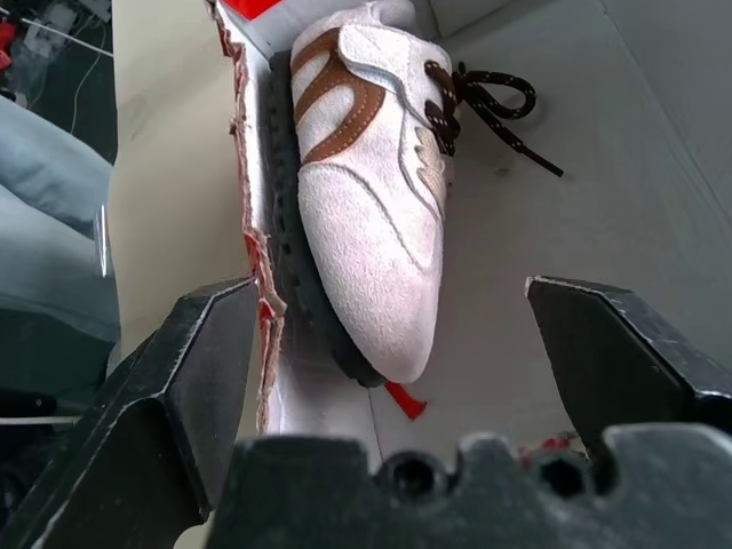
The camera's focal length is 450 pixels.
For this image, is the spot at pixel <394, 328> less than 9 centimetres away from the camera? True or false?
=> false
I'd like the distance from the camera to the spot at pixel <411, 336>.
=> 13.2 centimetres
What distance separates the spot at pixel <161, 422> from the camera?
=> 5.9 centimetres
